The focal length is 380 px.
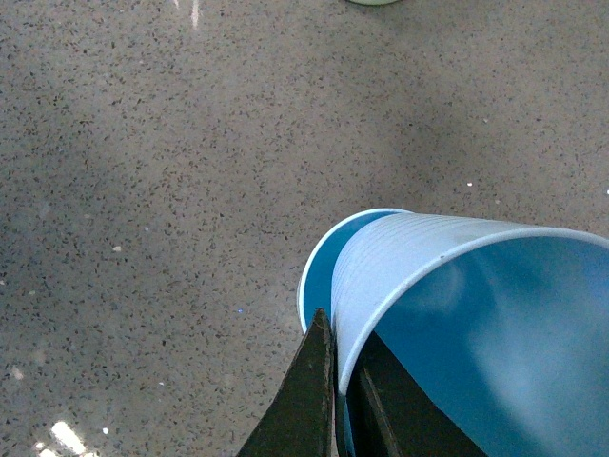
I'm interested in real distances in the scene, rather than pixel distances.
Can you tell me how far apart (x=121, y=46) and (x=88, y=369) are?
184 mm

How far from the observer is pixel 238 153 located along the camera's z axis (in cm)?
22.4

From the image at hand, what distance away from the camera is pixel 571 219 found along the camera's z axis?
257mm

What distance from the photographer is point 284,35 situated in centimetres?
24.1

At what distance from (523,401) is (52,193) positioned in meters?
0.236

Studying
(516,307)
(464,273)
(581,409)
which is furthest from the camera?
(464,273)

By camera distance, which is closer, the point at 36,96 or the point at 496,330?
the point at 496,330

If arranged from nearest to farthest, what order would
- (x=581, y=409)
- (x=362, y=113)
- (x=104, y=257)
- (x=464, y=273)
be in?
(x=581, y=409)
(x=464, y=273)
(x=104, y=257)
(x=362, y=113)

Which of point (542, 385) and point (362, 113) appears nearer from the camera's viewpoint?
point (542, 385)

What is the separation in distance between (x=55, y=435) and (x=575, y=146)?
0.364 meters

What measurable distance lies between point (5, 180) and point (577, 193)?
1.163 feet

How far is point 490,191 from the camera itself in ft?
0.817

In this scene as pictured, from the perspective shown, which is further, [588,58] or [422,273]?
[588,58]

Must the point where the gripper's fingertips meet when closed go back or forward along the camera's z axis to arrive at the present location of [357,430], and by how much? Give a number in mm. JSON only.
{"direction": "back", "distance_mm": 23}

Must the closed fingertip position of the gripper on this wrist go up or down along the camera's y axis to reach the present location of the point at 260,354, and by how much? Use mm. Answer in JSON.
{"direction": "down", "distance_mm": 45}

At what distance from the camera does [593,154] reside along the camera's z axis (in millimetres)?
269

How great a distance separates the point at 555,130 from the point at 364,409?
0.276 meters

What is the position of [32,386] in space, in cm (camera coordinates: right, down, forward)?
(-13.6, 7.7, 18.8)

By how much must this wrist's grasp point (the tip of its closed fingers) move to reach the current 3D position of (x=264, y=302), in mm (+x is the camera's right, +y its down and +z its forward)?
(-31, 16, 113)

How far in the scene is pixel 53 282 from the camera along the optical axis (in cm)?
19.7

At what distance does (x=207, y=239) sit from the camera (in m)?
0.214

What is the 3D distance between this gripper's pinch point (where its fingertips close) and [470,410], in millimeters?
69

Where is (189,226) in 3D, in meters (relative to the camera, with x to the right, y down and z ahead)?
(-0.065, -0.004, 0.213)

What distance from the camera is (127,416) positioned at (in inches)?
7.60

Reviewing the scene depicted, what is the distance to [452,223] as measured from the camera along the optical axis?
0.094 m

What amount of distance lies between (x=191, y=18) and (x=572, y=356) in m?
0.257

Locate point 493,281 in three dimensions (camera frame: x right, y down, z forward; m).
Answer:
(0.071, 0.018, 0.141)
